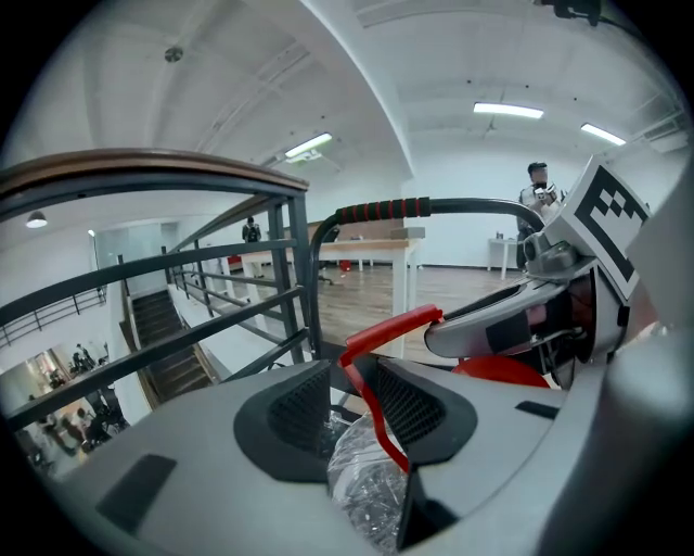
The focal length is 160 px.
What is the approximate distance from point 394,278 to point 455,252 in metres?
3.612

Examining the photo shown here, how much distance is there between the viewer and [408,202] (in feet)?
0.929

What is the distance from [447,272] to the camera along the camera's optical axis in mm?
3236

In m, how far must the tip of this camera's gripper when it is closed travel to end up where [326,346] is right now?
0.298

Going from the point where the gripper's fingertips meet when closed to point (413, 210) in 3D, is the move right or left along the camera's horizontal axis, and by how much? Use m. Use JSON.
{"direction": "right", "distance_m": 0.106}

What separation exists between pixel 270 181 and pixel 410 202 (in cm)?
42.1

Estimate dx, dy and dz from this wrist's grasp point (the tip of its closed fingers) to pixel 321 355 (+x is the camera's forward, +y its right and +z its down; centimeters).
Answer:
(28.0, -8.6, 13.9)

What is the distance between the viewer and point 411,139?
3083 mm

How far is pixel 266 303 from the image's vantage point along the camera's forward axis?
0.467 meters

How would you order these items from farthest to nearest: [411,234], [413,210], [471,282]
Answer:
1. [471,282]
2. [411,234]
3. [413,210]

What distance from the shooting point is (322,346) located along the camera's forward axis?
385 mm

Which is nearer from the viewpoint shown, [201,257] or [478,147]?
[201,257]

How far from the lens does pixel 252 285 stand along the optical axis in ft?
3.831

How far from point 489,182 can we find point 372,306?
12.253 feet

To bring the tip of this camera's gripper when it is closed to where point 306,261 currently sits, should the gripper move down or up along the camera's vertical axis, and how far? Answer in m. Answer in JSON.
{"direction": "up", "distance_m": 0.123}

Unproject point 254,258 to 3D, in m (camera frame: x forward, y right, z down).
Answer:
(1.051, -0.689, -0.145)

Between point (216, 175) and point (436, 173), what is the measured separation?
13.763 ft

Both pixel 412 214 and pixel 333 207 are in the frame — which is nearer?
pixel 412 214

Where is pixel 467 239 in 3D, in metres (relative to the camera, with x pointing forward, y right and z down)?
(3.237, 2.623, -0.914)

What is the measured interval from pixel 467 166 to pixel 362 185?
2581mm

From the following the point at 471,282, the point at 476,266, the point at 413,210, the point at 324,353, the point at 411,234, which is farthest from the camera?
the point at 476,266

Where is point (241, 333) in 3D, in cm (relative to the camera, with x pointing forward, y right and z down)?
(123.4, -96.5, 47.3)

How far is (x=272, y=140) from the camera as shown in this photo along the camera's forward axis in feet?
9.990

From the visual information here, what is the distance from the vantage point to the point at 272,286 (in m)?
0.739

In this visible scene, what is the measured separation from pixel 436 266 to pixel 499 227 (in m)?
1.725

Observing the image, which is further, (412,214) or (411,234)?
(411,234)

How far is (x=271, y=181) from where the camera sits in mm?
435
